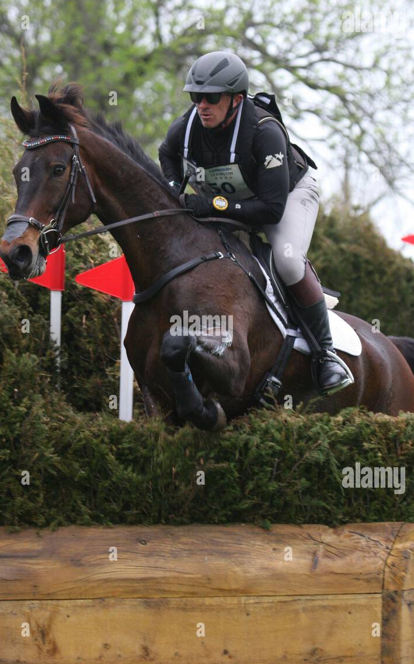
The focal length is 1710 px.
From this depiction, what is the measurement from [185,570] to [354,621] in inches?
29.6

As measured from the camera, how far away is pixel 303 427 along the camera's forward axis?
7036mm

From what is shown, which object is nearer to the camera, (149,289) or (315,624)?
(315,624)

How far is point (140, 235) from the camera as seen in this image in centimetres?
800

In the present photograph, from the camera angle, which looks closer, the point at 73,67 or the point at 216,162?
the point at 216,162

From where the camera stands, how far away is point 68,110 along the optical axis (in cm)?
777

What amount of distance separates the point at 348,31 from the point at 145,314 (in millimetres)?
25057

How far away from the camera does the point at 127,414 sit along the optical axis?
28.7 feet

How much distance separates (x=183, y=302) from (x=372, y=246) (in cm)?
1728

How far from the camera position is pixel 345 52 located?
33.6 meters

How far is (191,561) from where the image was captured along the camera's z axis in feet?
21.5

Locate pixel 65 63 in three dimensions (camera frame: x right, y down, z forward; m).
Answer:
(-2.86, -5.45, 34.69)

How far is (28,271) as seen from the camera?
6.98 m

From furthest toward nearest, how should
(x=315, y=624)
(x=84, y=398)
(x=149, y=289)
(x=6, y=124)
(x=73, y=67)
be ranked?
(x=73, y=67), (x=6, y=124), (x=84, y=398), (x=149, y=289), (x=315, y=624)

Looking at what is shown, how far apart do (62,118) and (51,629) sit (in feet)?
8.25

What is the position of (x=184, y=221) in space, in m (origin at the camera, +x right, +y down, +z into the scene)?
(-0.11, -0.53, 8.15)

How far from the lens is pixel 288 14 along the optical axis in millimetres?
33713

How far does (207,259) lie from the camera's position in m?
7.89

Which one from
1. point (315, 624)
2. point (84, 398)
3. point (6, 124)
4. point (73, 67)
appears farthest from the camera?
point (73, 67)

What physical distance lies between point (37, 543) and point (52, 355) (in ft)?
8.08

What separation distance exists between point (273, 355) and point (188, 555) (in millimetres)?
1904

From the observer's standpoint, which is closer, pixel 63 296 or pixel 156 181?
pixel 156 181

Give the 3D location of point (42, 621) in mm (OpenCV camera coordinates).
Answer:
(-603, 1060, 6235)
